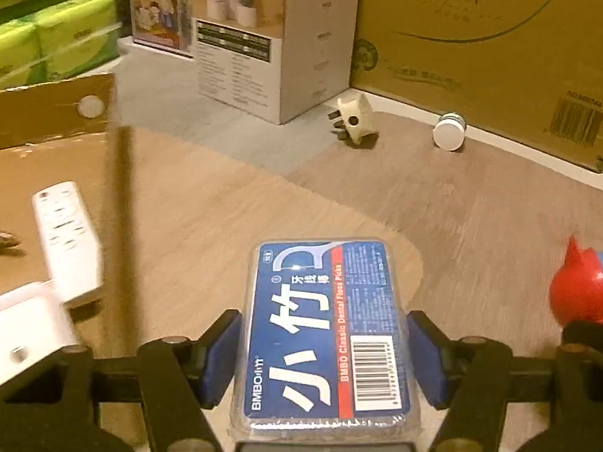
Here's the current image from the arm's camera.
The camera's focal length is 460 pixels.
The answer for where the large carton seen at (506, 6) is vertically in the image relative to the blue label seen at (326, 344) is up.
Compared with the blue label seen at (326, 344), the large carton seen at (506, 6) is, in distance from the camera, farther.
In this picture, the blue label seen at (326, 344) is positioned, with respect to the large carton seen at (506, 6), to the left.
